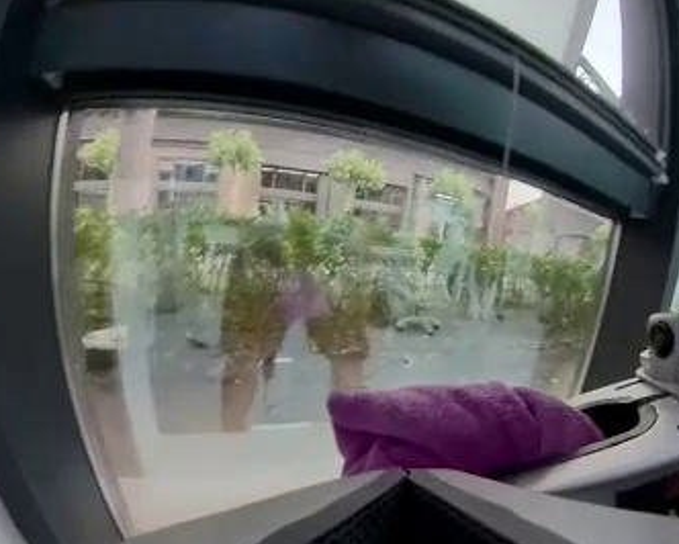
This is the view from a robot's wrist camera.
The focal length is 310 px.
Prompt: Looking at this photo, is pixel x=219, y=262 farther from the camera than pixel x=635, y=416?
Response: Yes

Prompt: Work out how far pixel x=172, y=389 is from pixel x=219, y=262. I need it in centimeters. Just the number.
Response: 17.1

Prompt: Depth to pixel x=457, y=320, please. I need it in centimeters. Just the number.
Response: 43.5

